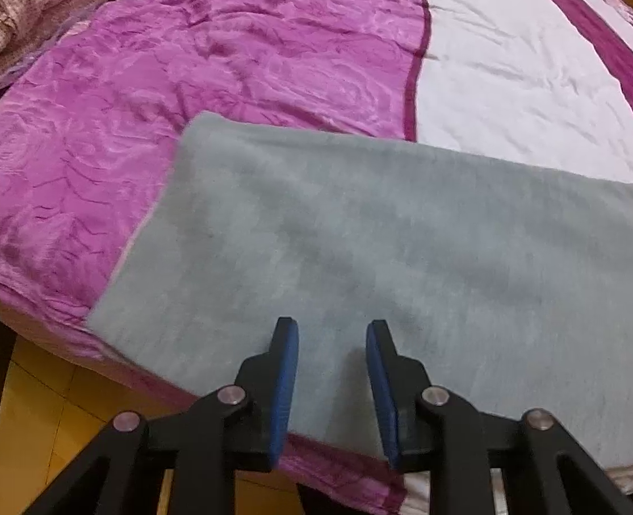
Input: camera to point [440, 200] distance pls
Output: about 17.1 centimeters
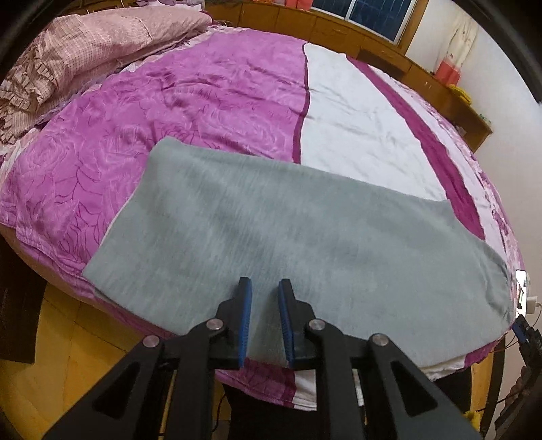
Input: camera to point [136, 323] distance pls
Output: about 10.7 centimeters
